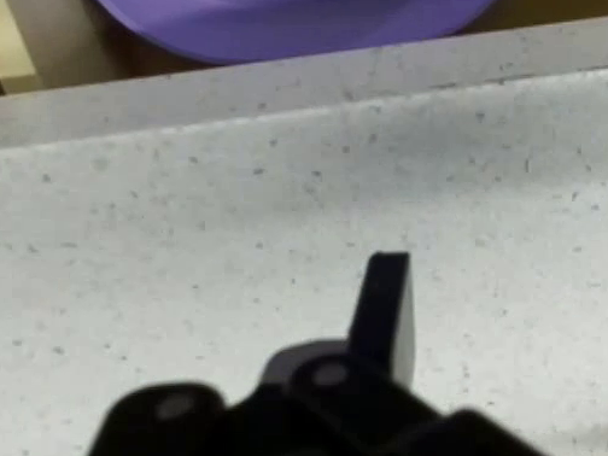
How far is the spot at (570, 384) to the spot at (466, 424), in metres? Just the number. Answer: 0.225
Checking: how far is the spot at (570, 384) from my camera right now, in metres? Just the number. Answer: 0.306
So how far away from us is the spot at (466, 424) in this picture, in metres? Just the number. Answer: 0.098
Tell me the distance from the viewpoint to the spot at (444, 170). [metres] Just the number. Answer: 0.257
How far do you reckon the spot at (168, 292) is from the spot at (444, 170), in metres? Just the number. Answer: 0.095
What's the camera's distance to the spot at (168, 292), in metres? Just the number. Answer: 0.289
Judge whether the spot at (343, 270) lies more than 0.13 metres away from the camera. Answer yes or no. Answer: yes
